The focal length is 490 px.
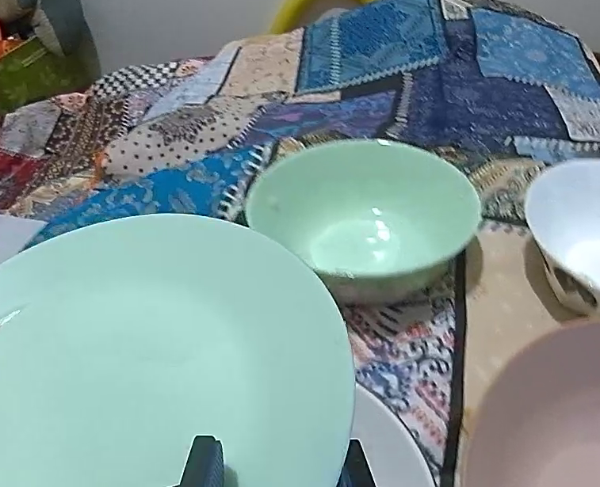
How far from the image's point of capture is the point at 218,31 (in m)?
1.606

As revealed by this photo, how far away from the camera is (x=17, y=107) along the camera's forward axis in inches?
55.77

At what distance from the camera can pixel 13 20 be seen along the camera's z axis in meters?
1.431

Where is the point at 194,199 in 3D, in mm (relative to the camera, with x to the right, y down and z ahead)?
(-92, -41, 426)

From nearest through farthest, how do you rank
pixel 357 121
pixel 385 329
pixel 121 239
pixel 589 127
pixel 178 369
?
pixel 178 369 → pixel 121 239 → pixel 385 329 → pixel 589 127 → pixel 357 121

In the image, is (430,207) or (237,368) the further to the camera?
(430,207)

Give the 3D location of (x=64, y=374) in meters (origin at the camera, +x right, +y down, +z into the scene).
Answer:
(-0.081, 0.043, 0.151)

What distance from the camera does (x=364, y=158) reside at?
0.353m

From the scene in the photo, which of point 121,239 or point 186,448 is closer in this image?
point 186,448

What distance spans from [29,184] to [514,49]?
3.053 ft

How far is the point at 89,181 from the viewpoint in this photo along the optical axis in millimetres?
843

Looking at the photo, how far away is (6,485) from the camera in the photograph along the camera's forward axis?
0.118 meters

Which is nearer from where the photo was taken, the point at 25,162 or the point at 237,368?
the point at 237,368

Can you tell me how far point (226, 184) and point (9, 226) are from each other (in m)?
0.491

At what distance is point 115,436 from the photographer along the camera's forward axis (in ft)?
0.431

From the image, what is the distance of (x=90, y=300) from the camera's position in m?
0.173

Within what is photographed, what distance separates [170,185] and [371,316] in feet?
0.812

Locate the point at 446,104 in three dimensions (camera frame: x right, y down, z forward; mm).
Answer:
(168, -165, 536)

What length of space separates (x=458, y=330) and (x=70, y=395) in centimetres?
20.1

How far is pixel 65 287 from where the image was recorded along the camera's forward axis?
17.8 centimetres

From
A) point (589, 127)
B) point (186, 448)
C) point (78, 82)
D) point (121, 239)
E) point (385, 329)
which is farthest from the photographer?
point (78, 82)

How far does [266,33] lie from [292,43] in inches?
32.04

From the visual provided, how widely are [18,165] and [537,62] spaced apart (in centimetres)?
103.3
